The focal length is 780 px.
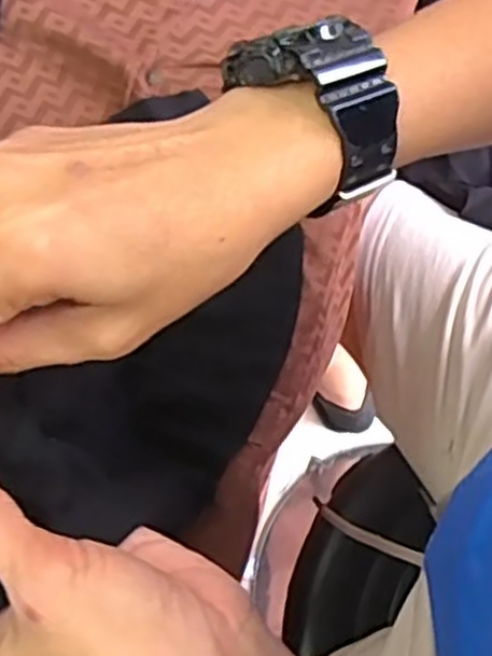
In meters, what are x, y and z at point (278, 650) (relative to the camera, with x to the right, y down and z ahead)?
(0.011, 0.105, 0.270)

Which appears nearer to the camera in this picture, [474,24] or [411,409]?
[474,24]

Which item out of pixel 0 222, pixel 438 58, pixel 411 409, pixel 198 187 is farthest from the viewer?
pixel 411 409

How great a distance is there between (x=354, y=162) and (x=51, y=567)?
158 millimetres

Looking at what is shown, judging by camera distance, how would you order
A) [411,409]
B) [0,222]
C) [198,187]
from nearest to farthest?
[0,222] → [198,187] → [411,409]

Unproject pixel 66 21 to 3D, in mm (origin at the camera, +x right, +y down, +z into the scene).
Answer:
(-117, -200, 497)

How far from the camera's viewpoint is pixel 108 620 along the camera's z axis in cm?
24.2

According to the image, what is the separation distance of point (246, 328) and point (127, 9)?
0.24m

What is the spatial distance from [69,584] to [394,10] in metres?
0.43

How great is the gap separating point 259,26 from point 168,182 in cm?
32.1

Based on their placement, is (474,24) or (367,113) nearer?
(367,113)

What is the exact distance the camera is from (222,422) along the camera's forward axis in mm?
433

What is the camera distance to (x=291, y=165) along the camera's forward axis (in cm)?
24.5

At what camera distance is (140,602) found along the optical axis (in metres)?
0.24

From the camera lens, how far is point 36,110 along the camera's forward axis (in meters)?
0.50

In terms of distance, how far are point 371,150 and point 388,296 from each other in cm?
32.7

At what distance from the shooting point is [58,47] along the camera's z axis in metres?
0.50

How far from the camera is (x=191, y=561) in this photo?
283 millimetres

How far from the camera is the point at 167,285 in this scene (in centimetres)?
24.1

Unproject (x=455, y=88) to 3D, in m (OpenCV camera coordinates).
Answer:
(0.074, -0.085, 0.268)

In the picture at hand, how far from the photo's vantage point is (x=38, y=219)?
216 mm

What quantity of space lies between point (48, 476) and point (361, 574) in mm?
348
